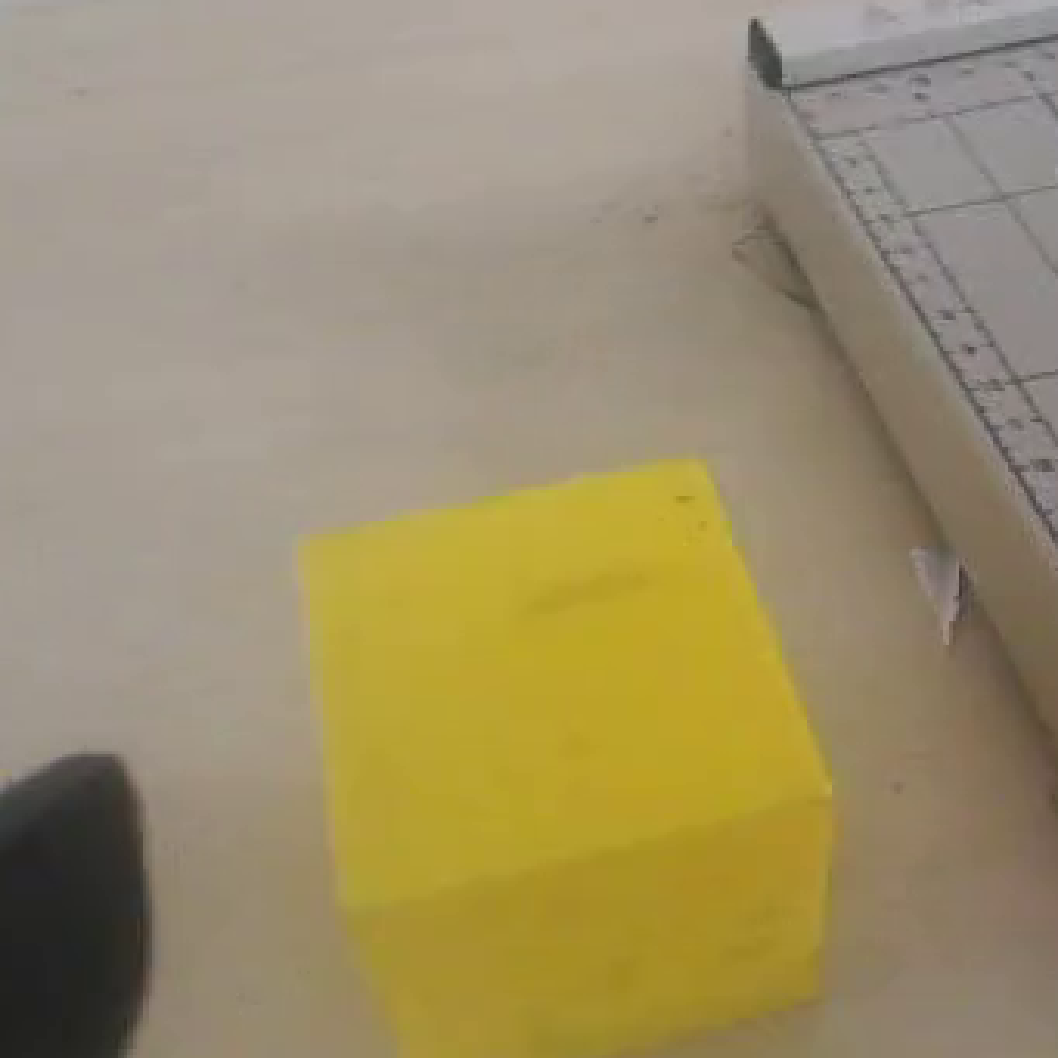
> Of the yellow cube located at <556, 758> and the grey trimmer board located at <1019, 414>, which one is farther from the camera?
the grey trimmer board
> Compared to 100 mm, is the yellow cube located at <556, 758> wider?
no
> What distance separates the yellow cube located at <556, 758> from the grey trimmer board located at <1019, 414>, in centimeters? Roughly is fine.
11 cm
